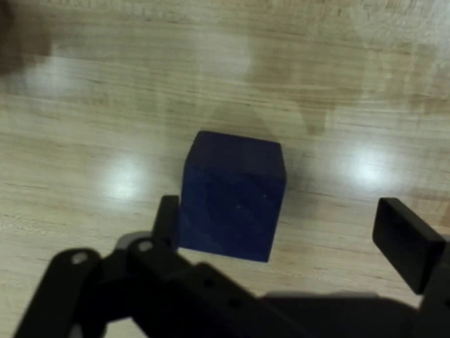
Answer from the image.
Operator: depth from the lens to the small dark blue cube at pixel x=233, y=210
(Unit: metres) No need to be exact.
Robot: Close to 0.17 m.
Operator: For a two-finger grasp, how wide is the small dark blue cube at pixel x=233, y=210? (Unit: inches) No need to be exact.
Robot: About 2 in across.
